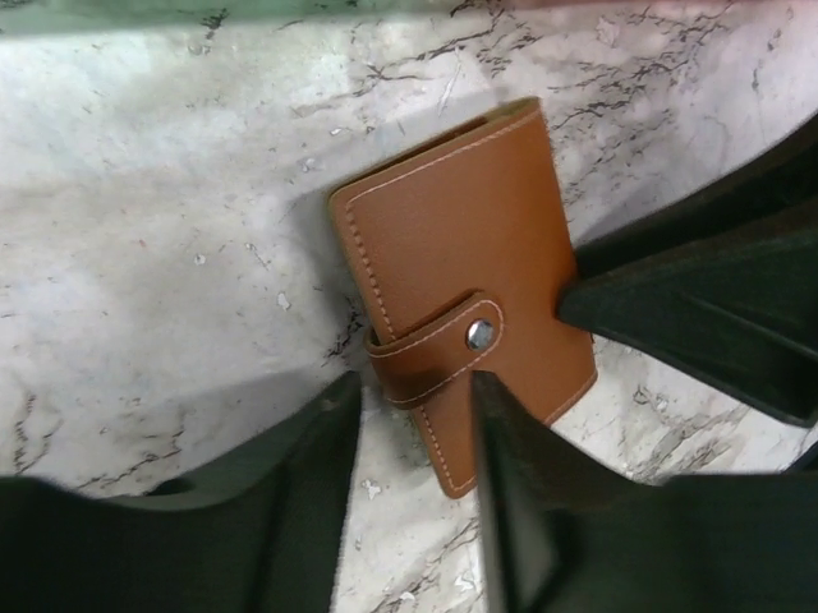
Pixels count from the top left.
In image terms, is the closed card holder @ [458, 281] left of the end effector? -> no
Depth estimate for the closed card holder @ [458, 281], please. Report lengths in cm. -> 16.2 centimetres
